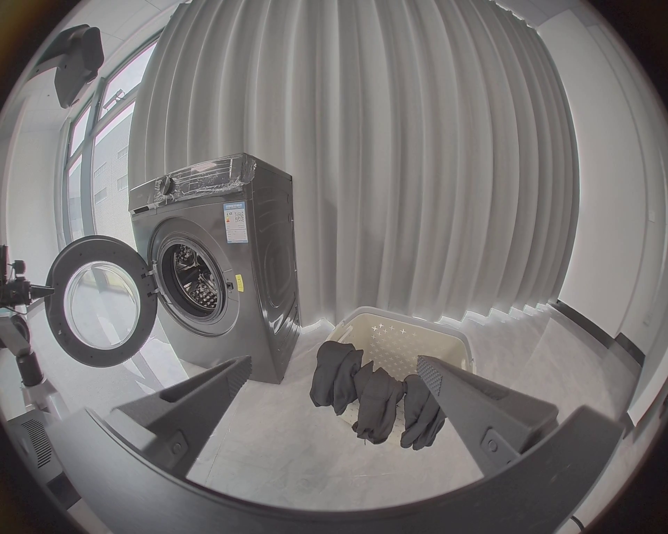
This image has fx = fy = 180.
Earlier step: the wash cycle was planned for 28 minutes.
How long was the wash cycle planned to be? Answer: 28 minutes
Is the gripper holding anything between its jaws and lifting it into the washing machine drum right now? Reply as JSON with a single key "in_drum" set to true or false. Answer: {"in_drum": false}
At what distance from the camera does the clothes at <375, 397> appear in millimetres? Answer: 336 mm
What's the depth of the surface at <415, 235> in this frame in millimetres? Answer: 869 mm
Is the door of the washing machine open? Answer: Yes, it's open.
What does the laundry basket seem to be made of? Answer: It seems to be made of plastic.
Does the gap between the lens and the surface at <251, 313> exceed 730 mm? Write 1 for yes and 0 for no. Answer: 0
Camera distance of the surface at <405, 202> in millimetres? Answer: 847 mm
